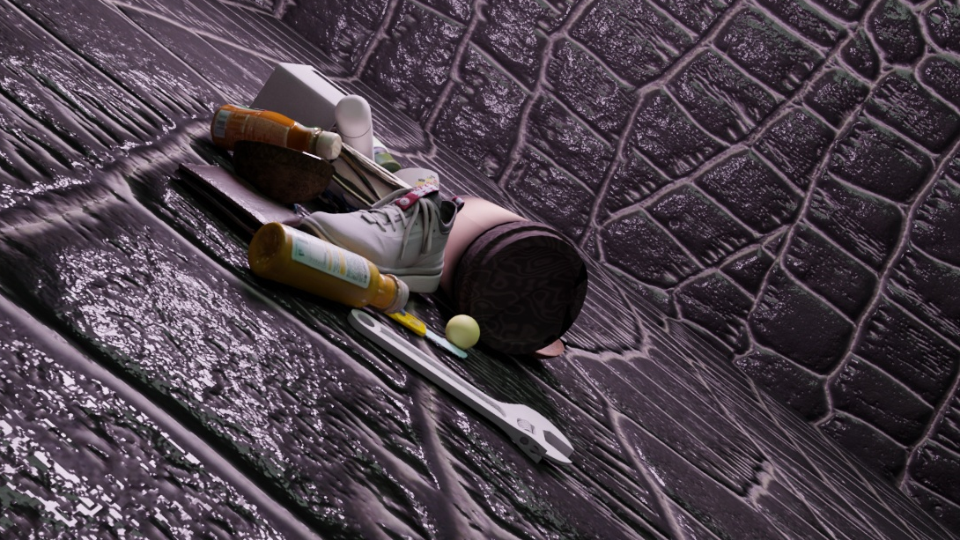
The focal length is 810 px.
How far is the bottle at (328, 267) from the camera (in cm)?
80.1
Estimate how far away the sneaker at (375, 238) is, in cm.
94.4
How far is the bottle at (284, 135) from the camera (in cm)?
100.8
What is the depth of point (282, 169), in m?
0.920
